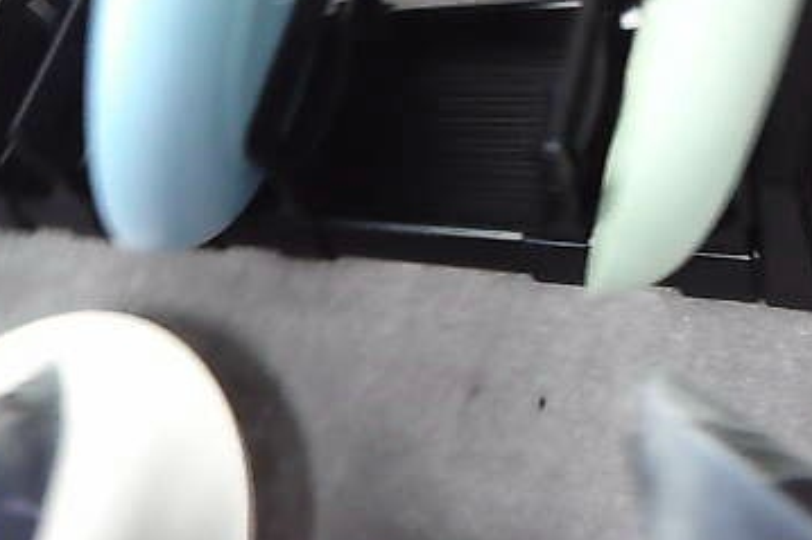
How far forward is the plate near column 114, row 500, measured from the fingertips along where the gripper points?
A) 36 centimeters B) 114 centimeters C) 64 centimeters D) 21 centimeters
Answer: D
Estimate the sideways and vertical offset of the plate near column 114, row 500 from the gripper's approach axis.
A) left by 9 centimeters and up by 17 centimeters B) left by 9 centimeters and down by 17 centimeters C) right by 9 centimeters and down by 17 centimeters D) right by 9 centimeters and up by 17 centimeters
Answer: B
